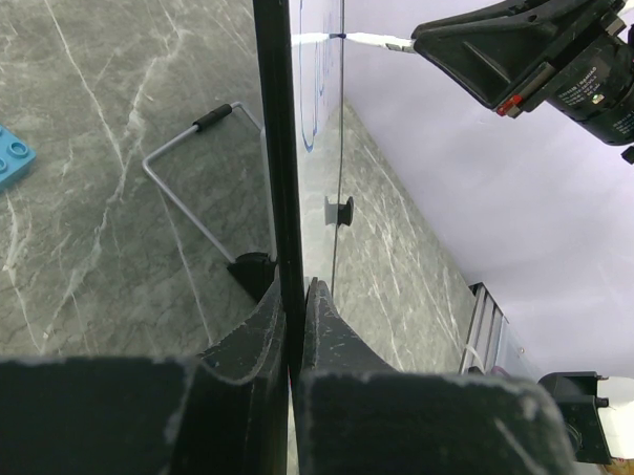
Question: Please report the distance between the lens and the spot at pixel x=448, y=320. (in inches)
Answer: 22.4 in.

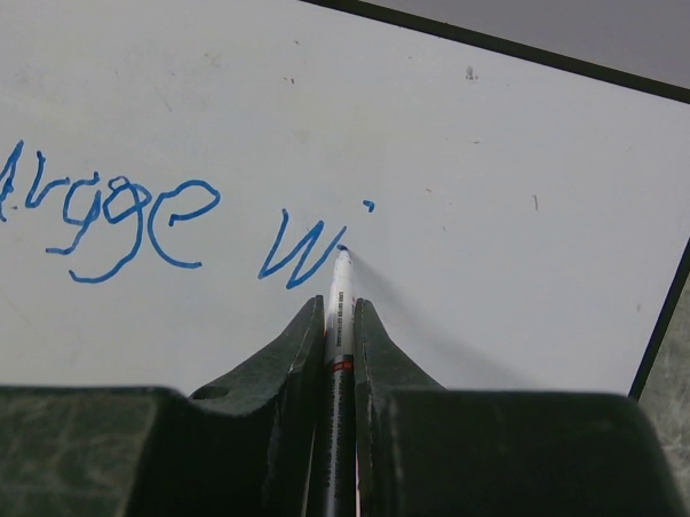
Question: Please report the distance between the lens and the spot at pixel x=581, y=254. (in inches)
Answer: 7.8 in.

